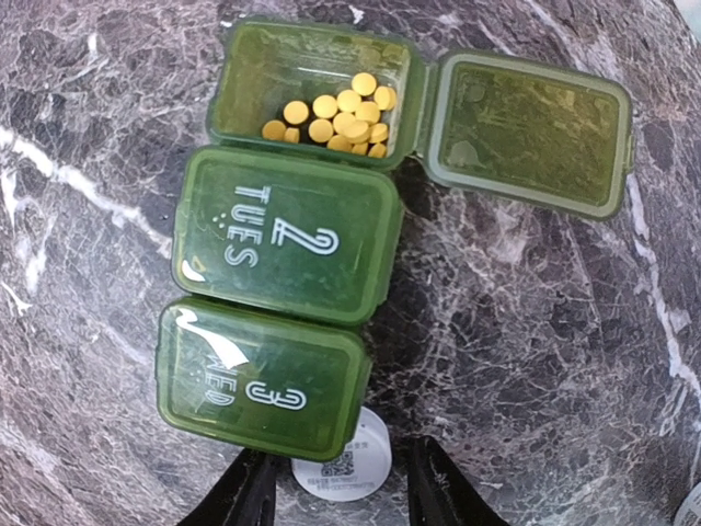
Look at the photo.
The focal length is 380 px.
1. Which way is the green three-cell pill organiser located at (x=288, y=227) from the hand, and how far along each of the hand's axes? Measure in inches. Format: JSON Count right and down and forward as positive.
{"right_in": -0.4, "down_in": -2.6, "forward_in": 0.0}
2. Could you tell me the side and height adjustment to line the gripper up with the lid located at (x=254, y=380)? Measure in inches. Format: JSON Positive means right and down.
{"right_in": -0.6, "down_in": -1.5}
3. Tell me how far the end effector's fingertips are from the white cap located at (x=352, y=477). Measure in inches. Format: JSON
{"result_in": 0.4}
